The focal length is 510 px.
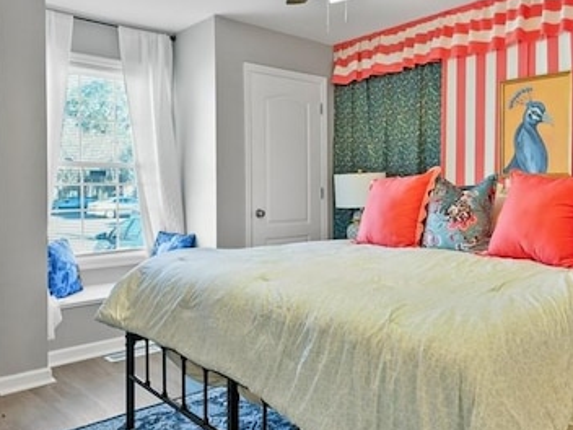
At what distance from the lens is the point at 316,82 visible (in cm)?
451

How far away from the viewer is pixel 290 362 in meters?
1.54

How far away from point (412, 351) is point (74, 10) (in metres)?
3.77

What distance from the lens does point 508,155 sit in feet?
10.5

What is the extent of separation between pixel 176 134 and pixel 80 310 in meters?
1.53

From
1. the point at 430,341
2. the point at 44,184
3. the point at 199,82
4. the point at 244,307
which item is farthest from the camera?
the point at 199,82

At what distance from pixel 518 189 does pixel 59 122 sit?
125 inches

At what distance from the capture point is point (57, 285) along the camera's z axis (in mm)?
3909

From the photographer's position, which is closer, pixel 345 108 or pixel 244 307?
pixel 244 307

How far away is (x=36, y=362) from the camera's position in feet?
11.1

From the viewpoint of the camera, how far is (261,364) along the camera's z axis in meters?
1.65

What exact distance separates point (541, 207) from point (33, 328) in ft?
9.76

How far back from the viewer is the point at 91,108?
429cm

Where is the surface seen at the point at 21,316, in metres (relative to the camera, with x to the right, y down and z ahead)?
(-1.51, 0.59, 3.34)

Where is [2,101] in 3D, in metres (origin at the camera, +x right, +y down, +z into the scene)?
(-1.60, -0.66, 3.22)

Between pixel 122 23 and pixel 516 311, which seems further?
pixel 122 23

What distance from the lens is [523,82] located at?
3.10 meters

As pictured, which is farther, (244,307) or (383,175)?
(383,175)

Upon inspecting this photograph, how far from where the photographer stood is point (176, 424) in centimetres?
268

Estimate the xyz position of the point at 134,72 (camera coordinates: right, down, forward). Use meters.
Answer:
(-1.18, -1.15, 4.26)

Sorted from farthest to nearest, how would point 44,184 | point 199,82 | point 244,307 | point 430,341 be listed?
point 199,82, point 44,184, point 244,307, point 430,341

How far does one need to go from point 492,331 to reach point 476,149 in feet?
8.45

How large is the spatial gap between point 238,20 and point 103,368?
266 centimetres
